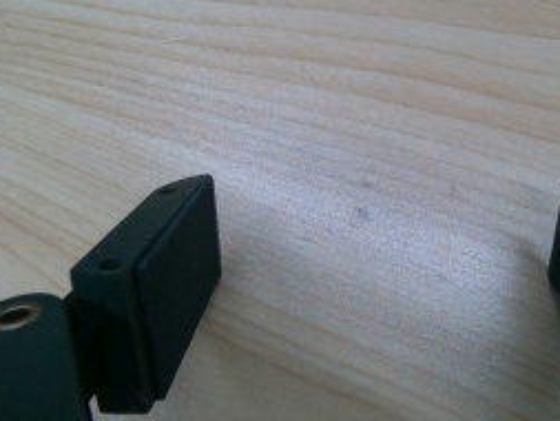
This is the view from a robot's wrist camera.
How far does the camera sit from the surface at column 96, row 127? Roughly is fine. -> About 13cm from the camera.
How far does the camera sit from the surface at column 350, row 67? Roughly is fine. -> About 13cm from the camera.
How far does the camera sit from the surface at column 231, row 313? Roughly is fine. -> About 10cm from the camera.
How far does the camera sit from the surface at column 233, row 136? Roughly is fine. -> About 12cm from the camera.
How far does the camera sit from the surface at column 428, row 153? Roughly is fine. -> About 11cm from the camera.
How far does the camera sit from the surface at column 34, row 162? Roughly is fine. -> About 13cm from the camera.
